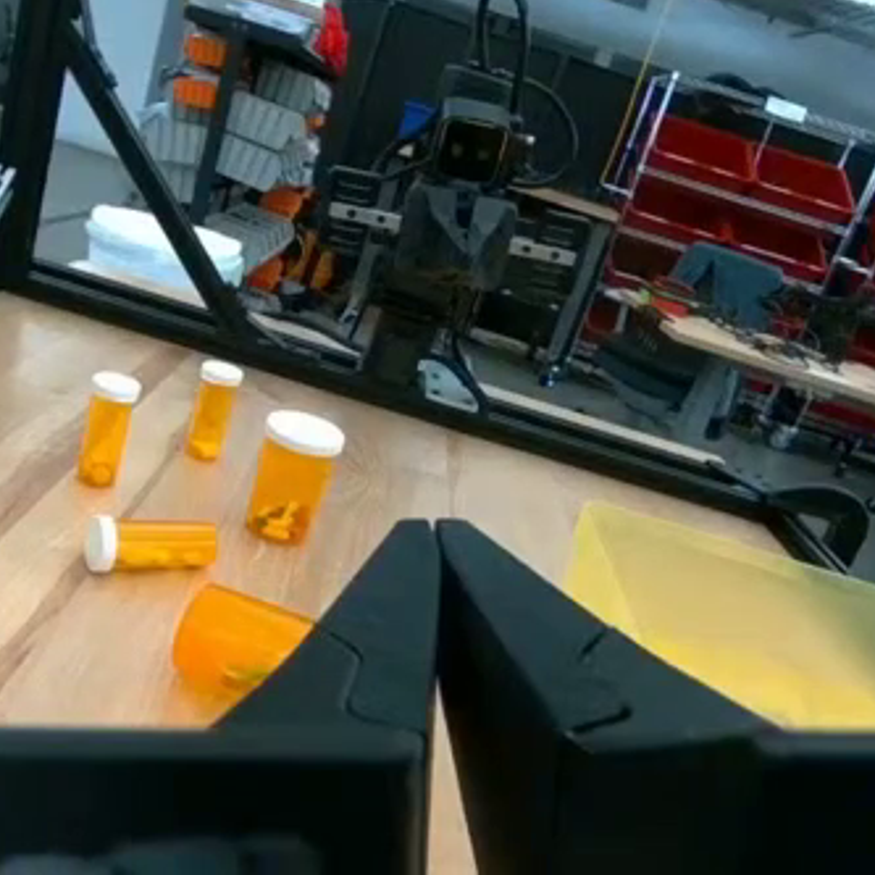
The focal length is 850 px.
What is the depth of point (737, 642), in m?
0.507
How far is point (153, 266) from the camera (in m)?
2.347
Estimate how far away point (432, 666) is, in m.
0.068
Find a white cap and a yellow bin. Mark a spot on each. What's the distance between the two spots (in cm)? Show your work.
White cap: at (298, 429), depth ≈ 47.2 cm
Yellow bin: at (834, 652), depth ≈ 50.5 cm
Offset across the image ≈ 34.7 cm
Depth offset = 50.5 - 47.2 = 3.3 cm
Total distance = √(offset across the image² + depth offset²) = √(34.7² + 3.3²) = 34.9 cm
